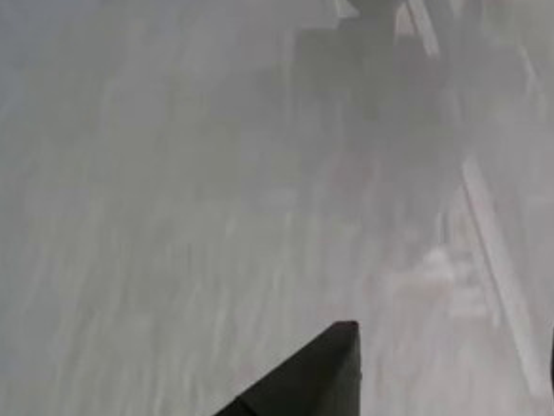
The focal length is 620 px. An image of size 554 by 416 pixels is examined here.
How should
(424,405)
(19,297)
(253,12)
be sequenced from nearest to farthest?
1. (424,405)
2. (19,297)
3. (253,12)

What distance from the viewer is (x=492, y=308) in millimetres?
215

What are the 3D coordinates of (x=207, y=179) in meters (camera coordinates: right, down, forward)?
(-0.028, -0.012, 0.279)

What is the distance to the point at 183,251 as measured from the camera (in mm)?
254

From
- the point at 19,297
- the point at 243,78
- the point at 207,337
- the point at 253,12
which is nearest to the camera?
the point at 207,337

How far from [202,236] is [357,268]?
65 millimetres

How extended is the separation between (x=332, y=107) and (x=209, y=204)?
0.252 feet

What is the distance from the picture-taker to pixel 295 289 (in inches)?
9.21

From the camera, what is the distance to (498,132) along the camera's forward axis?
27.2 centimetres

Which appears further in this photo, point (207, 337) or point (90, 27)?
point (90, 27)

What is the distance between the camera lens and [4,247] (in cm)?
27.0

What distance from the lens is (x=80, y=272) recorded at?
25.5cm

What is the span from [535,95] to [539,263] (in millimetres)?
100

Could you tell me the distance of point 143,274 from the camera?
250mm

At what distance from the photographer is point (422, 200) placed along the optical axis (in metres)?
0.253

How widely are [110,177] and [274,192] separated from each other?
0.073 m

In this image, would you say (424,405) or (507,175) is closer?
(424,405)

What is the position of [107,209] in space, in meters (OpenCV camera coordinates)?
(-0.069, 0.001, 0.275)

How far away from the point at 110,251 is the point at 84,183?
0.141 ft

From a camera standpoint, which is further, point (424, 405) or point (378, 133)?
point (378, 133)

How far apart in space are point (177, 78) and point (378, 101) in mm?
103

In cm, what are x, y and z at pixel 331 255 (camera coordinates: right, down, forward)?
(2.2, 1.9, 24.2)

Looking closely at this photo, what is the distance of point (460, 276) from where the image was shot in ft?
0.741
